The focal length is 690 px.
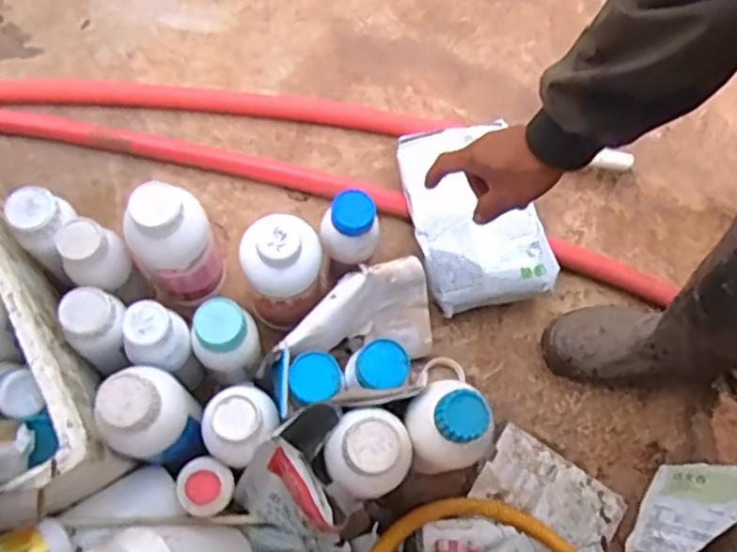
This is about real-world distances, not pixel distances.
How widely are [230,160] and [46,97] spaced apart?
0.292 meters

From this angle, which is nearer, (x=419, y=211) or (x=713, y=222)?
(x=419, y=211)

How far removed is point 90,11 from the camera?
108.9 cm

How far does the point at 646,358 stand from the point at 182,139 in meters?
0.694

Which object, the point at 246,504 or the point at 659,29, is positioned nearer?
the point at 659,29

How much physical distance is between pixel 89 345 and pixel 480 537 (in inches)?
19.38

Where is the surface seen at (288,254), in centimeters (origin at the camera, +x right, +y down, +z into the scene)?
(-8.4, -2.2, 72.1)

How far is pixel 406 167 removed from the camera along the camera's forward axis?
3.017 ft

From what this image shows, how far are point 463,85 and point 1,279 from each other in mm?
688

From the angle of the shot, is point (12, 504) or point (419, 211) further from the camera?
point (419, 211)

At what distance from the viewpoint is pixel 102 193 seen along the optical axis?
96.9 cm

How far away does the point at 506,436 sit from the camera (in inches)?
34.80

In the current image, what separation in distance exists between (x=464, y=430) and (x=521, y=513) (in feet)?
0.862

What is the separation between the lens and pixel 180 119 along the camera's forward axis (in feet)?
3.292

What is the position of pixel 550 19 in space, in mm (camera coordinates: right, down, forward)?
(282, -399, 1076)

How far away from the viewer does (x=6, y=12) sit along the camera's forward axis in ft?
3.552

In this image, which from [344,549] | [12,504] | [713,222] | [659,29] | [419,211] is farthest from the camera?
[713,222]

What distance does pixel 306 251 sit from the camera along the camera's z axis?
73.6 centimetres

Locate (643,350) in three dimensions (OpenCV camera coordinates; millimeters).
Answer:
(344, 93, 867)

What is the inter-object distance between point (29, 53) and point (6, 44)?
42mm

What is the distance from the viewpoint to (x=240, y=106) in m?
1.020

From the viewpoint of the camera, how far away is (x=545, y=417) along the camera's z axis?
0.901 meters

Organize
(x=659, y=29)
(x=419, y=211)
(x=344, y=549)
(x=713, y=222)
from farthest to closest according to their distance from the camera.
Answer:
(x=713, y=222) → (x=419, y=211) → (x=344, y=549) → (x=659, y=29)
